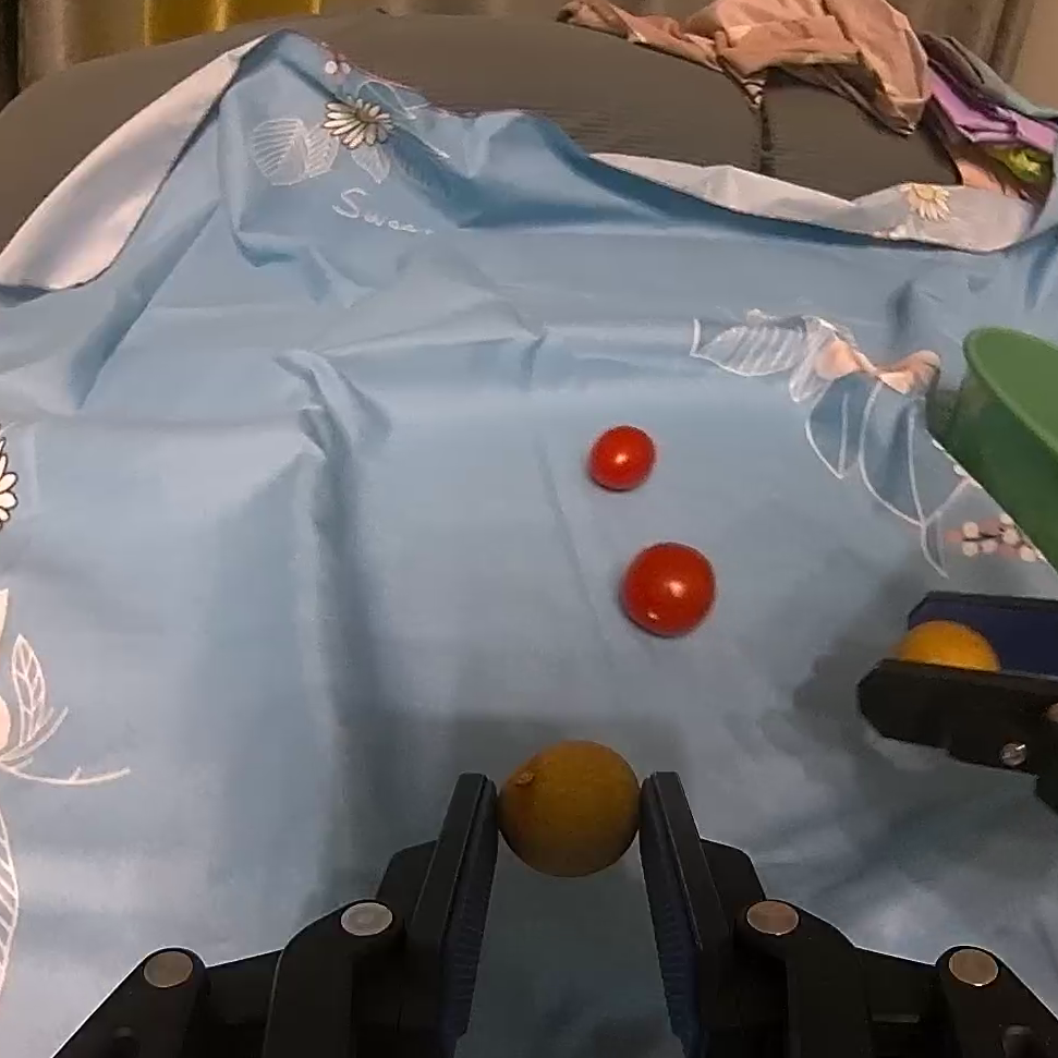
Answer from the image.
The estimated width of the small yellow-brown round fruit is 2.4 centimetres.
Between the grey sofa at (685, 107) and the small yellow-brown round fruit, the object deeper in the scene is the grey sofa.
From the blue floral cloth at (248, 549) to the small yellow-brown round fruit at (567, 818) it is 15.1 centimetres.
